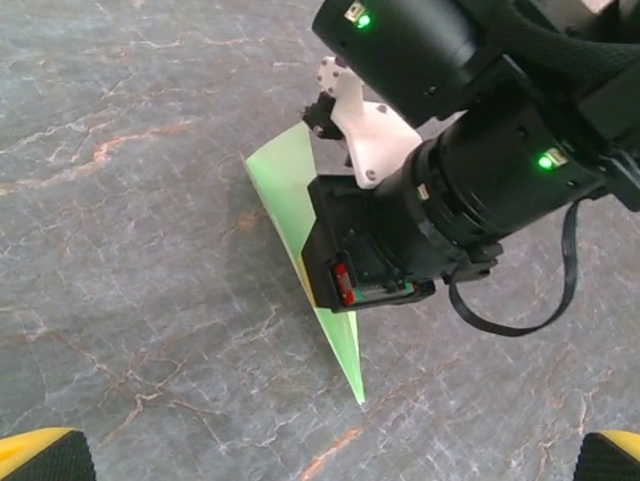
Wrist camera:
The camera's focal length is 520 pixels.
[INFO] camera range to pixel (102, 31): 451 mm
[INFO] closest between pixel (231, 395) and pixel (506, 48): pixel (506, 48)
[INFO] pixel (75, 98) depth from viewpoint: 395 mm
[INFO] line length pixel (3, 364) to pixel (102, 31): 303 mm
[INFO] viewer distance to pixel (547, 408): 406 mm
